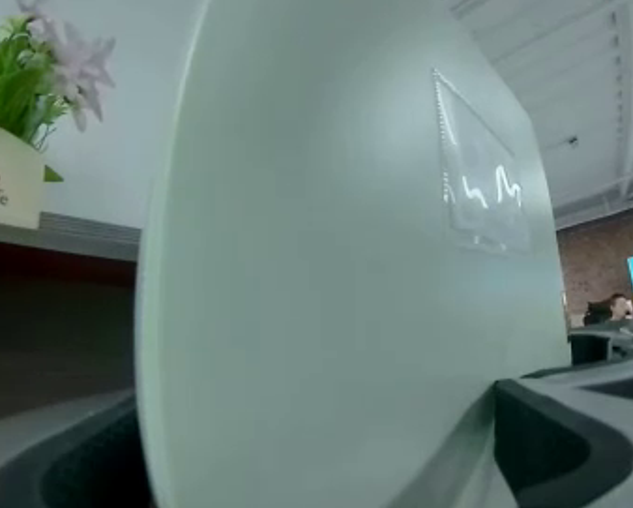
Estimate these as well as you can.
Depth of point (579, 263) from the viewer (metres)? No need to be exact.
4.1 metres
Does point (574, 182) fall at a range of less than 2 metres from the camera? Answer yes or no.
No
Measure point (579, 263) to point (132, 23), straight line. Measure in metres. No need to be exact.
6.5 metres
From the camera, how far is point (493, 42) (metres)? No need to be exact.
1.5 metres
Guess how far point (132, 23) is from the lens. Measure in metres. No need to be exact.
0.3 metres
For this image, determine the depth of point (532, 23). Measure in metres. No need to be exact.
1.3 metres
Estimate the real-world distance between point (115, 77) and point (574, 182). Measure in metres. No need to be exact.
5.5 metres
